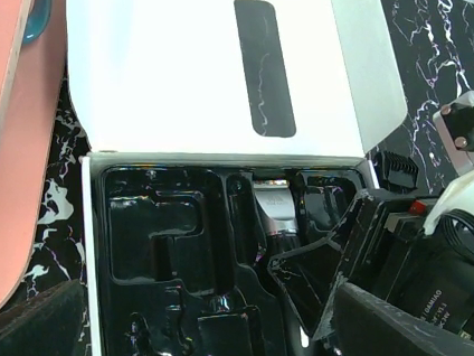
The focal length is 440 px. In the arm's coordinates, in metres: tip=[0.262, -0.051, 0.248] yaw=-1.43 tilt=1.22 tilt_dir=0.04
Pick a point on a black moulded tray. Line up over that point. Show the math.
Black moulded tray: at (192, 318)
Spot straight below the gripper: (136, 342)
Gap right in the image: about 0.043 m
Gap up in the image: about 0.021 m
Image right, in the arm's axes = (cos(yaw), sin(yaw)) = (cos(-1.43), sin(-1.43)) = (0.140, -0.990)
Image up, in the arm's axes = (-sin(yaw), cos(yaw)) = (0.990, 0.140)
Move = gap right * image right + gap up * image up = 0.043 * (0.140, -0.990) + 0.021 * (0.990, 0.140) = (0.027, -0.040) m
Goal = tip + move = (0.262, -0.051) + (0.027, -0.040) = (0.289, -0.091) m
Length of the move = sqrt(0.027^2 + (-0.040)^2) = 0.048 m
Lined up before moving (within 0.02 m)? 0.048 >= 0.02, so no
